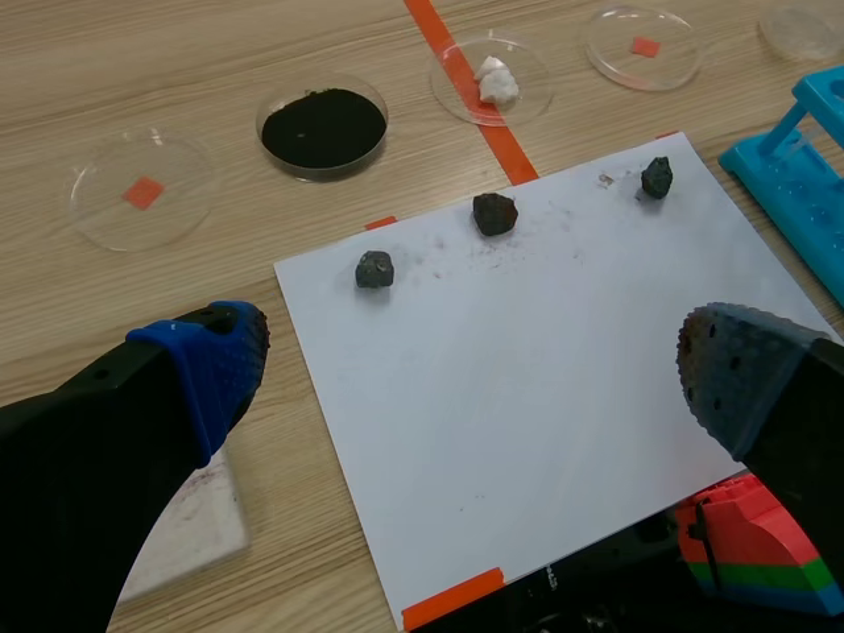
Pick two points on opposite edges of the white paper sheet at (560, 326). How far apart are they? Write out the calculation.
Actual size ≈ 21.2 cm
Endpoints: (512, 189), (629, 523)
Size in pixels = √((629 − 512)² + (523 − 189)²) = 354 px
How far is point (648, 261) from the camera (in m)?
0.324
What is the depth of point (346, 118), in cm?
36.1
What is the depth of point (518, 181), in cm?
34.7
